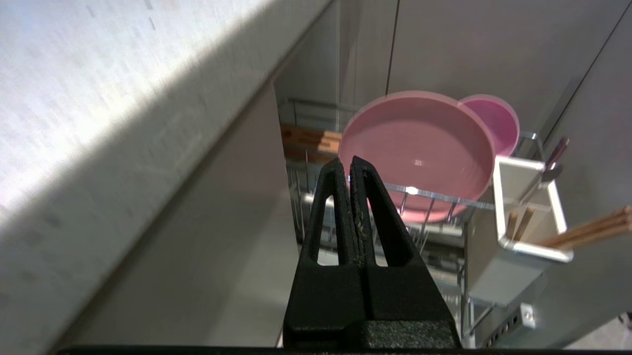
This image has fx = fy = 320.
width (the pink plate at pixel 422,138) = 8 inches
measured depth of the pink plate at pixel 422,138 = 18 inches
